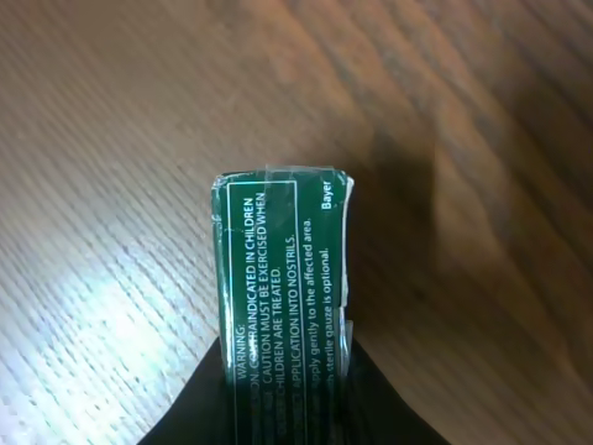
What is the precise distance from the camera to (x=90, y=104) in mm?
142

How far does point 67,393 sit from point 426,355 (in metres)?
0.128

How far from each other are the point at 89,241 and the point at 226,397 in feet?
0.312

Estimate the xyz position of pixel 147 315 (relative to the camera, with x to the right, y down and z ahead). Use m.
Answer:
(-0.053, 0.033, 0.140)

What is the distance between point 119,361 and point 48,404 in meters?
0.032

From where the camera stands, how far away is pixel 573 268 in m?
0.135

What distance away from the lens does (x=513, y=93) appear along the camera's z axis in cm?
13.7

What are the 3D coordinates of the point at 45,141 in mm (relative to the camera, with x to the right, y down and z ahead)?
(-93, -30, 142)

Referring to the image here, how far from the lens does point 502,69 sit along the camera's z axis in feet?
0.451

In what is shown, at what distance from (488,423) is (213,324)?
9.7 cm

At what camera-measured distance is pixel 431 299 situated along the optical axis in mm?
137

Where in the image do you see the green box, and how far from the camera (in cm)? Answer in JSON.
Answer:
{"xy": [283, 272], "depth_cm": 7.5}

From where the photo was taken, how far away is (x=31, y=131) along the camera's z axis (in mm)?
142

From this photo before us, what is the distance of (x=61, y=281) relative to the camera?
0.462 ft

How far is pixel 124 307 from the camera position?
5.51 inches
